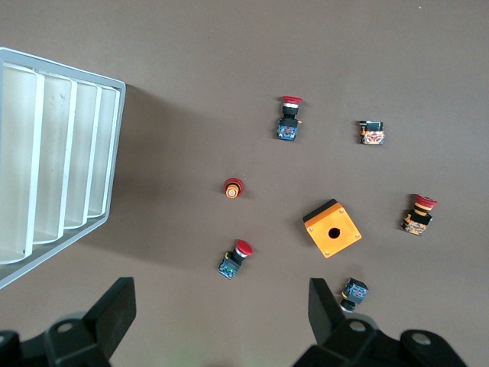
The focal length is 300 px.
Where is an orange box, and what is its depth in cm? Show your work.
Pixel: (330, 225)
Edges: (318, 208), (343, 248)
Size in pixels = sqrt((343 - 318)^2 + (248 - 208)^2) = 47 px
Actual size ≈ 8.8 cm
Distance from the camera = focal length * actual size / size in pixels = 300 * 8.8 / 47 = 56.2 cm
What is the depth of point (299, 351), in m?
0.679
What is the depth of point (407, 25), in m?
0.521
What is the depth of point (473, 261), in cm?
61.1
